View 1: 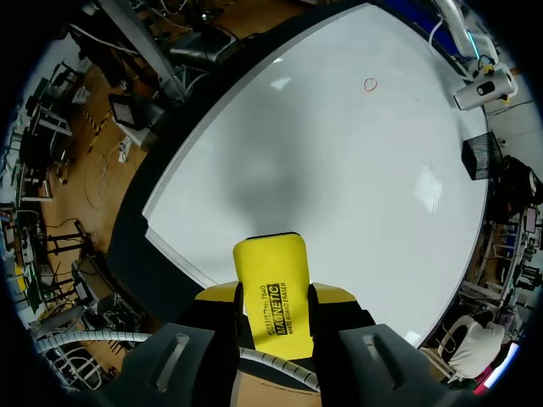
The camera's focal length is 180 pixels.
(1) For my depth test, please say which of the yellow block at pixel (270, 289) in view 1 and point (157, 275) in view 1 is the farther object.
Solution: point (157, 275) in view 1
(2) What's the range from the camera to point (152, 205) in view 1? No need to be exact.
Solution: 202 mm
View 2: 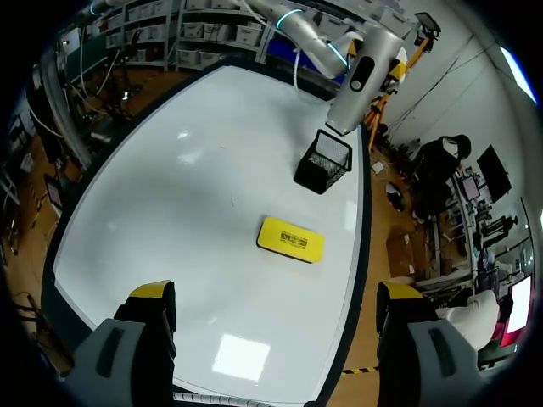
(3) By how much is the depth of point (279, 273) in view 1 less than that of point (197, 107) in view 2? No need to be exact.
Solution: 284 mm
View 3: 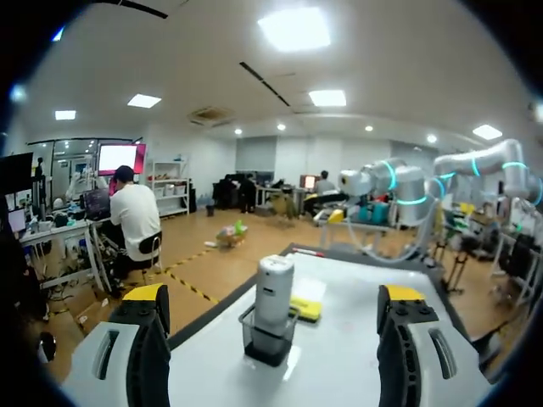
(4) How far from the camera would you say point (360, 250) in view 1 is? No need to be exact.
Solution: 205 mm
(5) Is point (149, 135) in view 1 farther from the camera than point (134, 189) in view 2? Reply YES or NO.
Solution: YES
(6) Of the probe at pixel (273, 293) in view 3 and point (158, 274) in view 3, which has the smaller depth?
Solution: the probe at pixel (273, 293) in view 3
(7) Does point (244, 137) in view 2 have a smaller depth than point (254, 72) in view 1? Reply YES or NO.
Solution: NO
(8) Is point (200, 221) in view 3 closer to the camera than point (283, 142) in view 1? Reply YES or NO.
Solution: NO
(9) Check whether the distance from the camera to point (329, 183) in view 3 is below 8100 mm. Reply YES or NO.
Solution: YES
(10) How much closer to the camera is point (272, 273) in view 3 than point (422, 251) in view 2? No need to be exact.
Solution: 1017 mm
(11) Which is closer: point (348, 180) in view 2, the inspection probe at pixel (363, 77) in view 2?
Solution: the inspection probe at pixel (363, 77) in view 2
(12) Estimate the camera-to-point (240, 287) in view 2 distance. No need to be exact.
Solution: 252 mm
